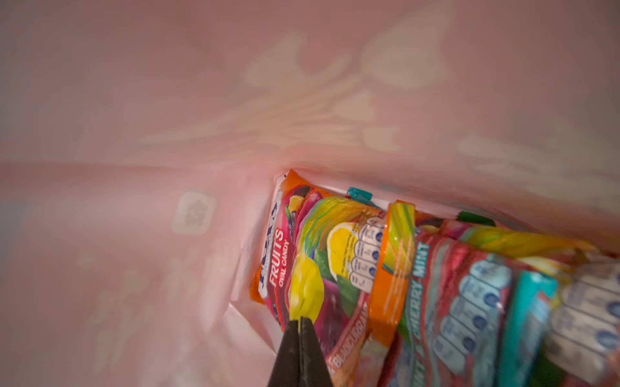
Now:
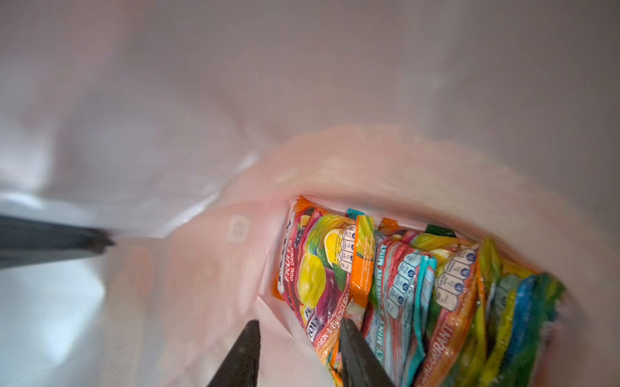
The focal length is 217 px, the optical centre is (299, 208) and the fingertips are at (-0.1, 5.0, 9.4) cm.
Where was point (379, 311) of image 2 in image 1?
[414, 346]
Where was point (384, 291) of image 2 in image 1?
[428, 320]
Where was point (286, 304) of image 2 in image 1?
[271, 313]
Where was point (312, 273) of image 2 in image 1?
[304, 283]
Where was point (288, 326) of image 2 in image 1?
[271, 341]
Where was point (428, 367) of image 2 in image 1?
out of view
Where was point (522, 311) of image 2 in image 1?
out of view
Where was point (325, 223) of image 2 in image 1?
[328, 210]
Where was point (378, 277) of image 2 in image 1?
[414, 295]
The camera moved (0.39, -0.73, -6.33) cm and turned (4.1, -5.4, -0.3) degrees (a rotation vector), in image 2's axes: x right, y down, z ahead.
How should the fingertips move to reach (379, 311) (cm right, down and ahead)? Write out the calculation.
Same point in image 1: (414, 346)
Lens distortion: small
With the camera's turn undone = (414, 346) rotated by (-4.1, 5.4, 0.3) degrees = (448, 379)
Parallax in x = 448 − 379 = 69 px
Pixels from centre = 448 − 299 = 149 px
Depth = (focal length × move right − pixels from centre × move ahead) / parallax = (217 × 0.39 − 149 × (-6.33)) / 69 = (84.63 − (-943.17)) / 69 = 1027.8 / 69 = 14.9 cm
Right of the camera ≈ 5.6 cm
Down from the camera ≈ 6.6 cm
From the fingertips = (right, down, depth) − fingertips = (5.6, 6.6, 14.9) − (-0.1, 5.0, 9.4) = (5.7, 1.6, 5.5) cm
Between the fingers? no
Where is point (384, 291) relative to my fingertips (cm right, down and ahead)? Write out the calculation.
Same point in image 1: (428, 320)
Lens distortion: small
With the camera's turn undone = (428, 320) rotated by (-4.1, 5.4, 0.3) degrees = (463, 350)
Parallax in x = 463 − 384 = 79 px
Pixels from centre = 463 − 299 = 164 px
Depth = (focal length × move right − pixels from centre × move ahead) / parallax = (217 × 0.39 − 164 × (-6.33)) / 79 = (84.63 − (-1038.12)) / 79 = 1122.75 / 79 = 14.2 cm
Right of the camera ≈ 5.6 cm
Down from the camera ≈ 5.1 cm
From the fingertips = (right, down, depth) − fingertips = (5.6, 5.1, 14.2) − (-0.1, 5.0, 9.4) = (5.7, 0.1, 4.8) cm
Between the fingers? no
